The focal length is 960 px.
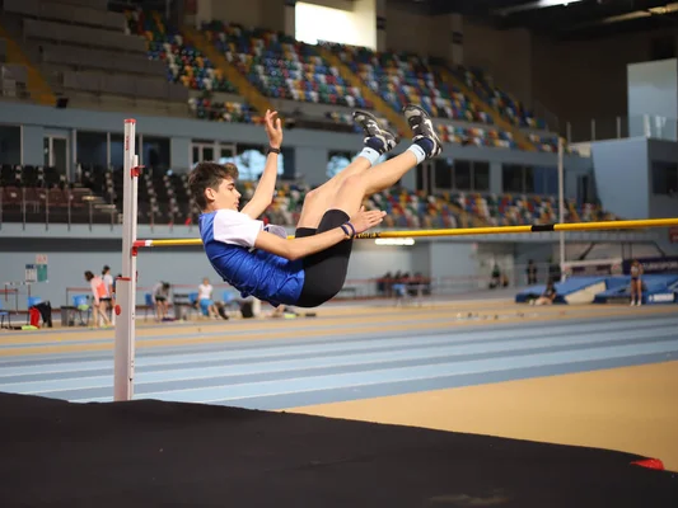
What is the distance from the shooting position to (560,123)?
1716 inches

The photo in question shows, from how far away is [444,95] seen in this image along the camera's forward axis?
38288 mm

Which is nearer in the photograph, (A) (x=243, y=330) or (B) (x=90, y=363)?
(B) (x=90, y=363)

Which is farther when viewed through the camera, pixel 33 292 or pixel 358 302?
pixel 358 302

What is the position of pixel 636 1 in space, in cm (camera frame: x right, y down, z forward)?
(1168, -991, 3782)

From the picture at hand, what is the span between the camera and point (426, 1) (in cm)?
3966

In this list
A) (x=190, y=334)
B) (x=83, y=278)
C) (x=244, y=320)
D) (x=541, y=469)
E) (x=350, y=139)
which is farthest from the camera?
(x=350, y=139)

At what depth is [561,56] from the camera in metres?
44.9

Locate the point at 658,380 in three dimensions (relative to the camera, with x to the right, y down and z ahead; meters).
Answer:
(3.20, 1.27, 9.67)

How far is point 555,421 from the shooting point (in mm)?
7143

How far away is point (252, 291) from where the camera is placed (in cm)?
548

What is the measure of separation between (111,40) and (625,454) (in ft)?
87.0

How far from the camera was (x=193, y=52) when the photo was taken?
103 ft

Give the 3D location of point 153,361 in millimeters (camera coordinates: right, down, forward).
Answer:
(-2422, 1402, 12511)

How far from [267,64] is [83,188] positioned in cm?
1057

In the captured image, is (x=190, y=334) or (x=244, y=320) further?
(x=244, y=320)

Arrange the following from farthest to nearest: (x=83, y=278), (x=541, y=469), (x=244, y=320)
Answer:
1. (x=83, y=278)
2. (x=244, y=320)
3. (x=541, y=469)

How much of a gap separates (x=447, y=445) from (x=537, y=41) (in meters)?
41.8

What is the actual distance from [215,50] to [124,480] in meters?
29.7

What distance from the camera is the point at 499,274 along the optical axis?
3665 centimetres

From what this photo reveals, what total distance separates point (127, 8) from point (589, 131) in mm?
22344

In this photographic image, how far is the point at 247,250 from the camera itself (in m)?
5.42

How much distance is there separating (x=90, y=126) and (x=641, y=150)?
78.0ft
